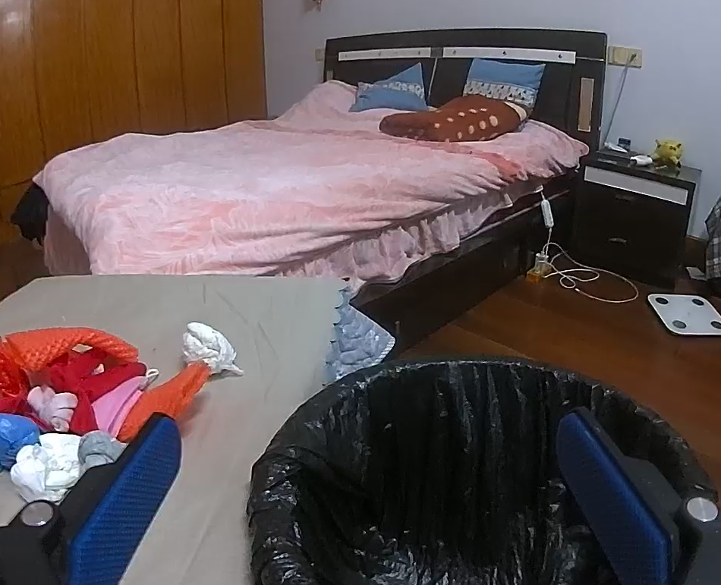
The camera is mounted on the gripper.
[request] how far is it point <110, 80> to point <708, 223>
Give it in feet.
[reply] ~12.2 ft
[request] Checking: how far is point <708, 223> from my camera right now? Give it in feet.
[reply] ~5.1 ft
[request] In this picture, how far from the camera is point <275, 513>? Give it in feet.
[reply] ~0.9 ft
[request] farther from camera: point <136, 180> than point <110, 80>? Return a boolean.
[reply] False
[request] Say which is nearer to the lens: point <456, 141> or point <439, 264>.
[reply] Point <439, 264>
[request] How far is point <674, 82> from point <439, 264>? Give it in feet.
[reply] ~4.8 ft
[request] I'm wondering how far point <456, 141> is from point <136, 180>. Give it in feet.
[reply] ~3.7 ft
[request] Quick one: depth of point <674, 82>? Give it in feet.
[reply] ~5.2 ft
